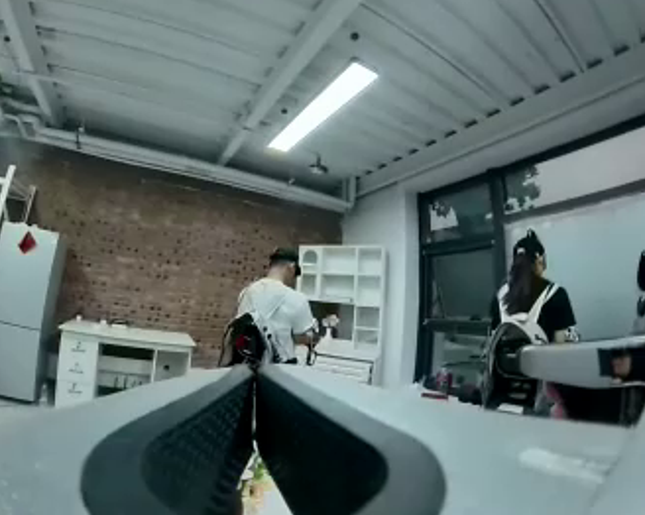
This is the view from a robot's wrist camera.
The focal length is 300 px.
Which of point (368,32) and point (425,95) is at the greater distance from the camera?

point (425,95)

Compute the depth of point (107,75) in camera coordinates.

1.83 m

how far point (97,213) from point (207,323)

1.77 m

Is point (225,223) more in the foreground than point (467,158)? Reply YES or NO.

NO

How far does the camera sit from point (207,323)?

3.23 m

